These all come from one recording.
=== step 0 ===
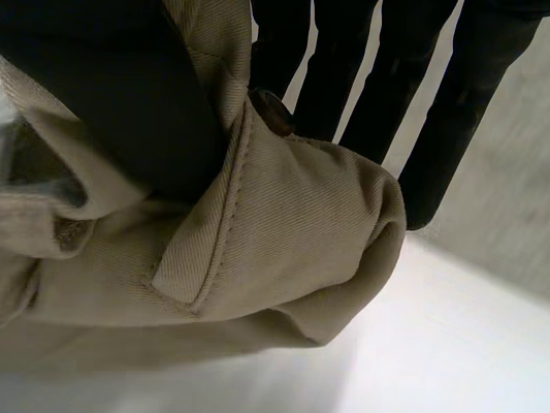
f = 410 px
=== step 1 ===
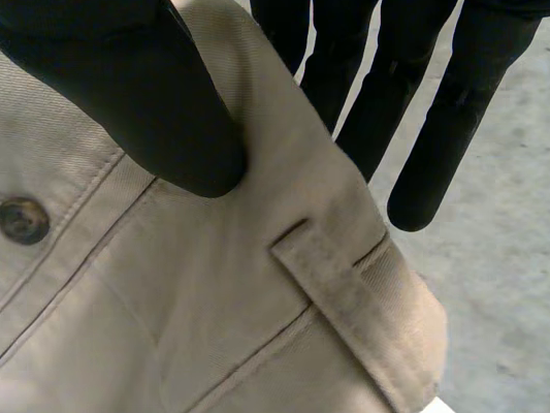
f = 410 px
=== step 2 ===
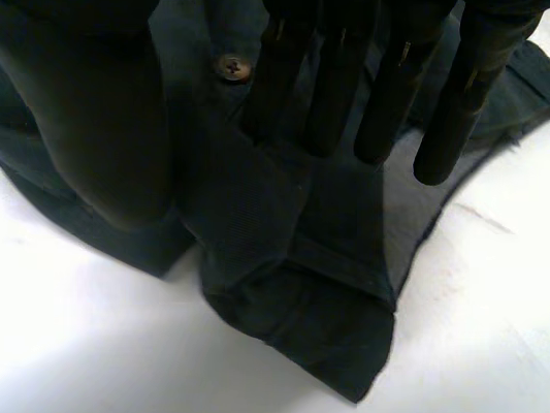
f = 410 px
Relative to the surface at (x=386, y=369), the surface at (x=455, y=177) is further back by 8.6 cm.
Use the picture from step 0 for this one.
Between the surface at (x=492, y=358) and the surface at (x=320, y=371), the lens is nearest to the surface at (x=320, y=371).
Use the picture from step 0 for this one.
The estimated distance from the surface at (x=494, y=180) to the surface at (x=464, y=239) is 9.5 cm.
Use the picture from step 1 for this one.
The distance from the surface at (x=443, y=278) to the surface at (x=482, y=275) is 5.9 cm.
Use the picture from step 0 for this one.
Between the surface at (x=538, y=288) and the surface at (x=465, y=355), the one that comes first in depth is the surface at (x=465, y=355).
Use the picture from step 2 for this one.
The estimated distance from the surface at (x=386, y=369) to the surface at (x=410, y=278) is 4.6 cm.
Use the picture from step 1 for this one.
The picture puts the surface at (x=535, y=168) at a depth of 58.2 cm.
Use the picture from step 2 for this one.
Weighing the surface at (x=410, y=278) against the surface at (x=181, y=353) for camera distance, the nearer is the surface at (x=181, y=353).
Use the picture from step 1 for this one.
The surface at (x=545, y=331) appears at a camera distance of 57.7 cm.
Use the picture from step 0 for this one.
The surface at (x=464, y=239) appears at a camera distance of 59.0 cm.
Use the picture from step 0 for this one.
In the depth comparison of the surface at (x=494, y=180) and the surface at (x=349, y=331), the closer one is the surface at (x=349, y=331).
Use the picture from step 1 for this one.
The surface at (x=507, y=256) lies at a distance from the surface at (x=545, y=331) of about 12.1 cm.
